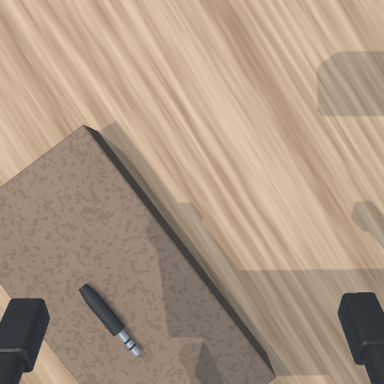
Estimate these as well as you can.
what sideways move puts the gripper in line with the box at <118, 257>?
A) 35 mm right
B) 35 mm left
B)

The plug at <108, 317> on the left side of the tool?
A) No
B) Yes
B)

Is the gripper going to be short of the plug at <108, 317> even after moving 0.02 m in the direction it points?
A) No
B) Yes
B)

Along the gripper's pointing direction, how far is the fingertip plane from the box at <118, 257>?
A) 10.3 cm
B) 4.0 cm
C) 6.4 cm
C)

